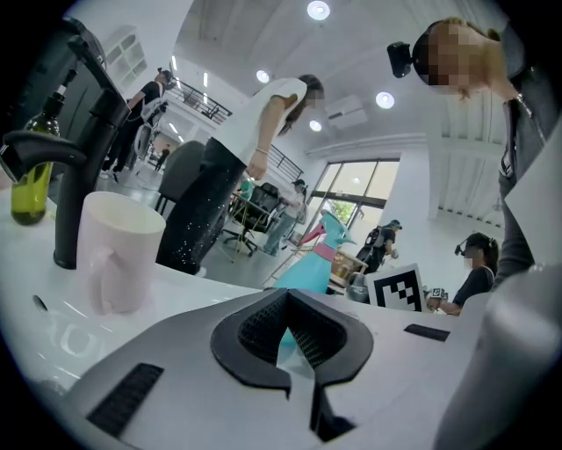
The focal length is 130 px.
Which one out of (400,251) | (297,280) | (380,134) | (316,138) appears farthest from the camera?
(316,138)

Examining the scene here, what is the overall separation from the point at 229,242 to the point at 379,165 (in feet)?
17.199

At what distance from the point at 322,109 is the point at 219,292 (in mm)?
6255

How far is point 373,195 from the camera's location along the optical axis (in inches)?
147.51

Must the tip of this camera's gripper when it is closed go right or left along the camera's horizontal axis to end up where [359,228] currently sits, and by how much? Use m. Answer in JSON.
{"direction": "right", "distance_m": 2.301}

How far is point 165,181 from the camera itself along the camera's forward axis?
647mm

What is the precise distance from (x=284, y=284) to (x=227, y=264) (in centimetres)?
127.7

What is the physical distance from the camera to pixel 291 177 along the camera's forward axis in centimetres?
658.6

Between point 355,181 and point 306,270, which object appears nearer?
point 306,270

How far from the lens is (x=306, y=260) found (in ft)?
0.608

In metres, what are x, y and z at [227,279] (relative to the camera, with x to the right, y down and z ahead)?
(-0.470, 0.474, 1.017)

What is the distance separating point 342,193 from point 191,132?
6258 mm

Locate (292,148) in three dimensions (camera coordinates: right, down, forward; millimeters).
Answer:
(453, -3847, 6216)

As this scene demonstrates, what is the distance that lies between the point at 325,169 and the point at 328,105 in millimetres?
2834

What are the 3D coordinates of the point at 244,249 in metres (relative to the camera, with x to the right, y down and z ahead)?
(-0.598, 0.389, 1.949)

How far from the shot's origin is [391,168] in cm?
354.6

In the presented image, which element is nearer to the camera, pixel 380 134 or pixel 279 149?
pixel 380 134

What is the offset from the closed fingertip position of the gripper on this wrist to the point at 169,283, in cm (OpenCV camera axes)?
(-16.7, 2.9, 3.0)

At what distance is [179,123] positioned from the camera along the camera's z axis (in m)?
3.526

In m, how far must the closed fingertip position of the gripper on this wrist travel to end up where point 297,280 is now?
0.066

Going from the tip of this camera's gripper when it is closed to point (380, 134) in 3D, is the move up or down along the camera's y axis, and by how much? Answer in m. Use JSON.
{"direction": "up", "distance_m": 3.326}

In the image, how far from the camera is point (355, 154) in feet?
14.792

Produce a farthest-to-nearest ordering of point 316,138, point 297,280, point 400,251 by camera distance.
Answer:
point 316,138 → point 400,251 → point 297,280

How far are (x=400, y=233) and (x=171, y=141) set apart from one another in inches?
306.01

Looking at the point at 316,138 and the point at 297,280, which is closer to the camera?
the point at 297,280

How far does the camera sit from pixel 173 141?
3.678 metres

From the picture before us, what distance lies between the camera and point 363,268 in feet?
4.003
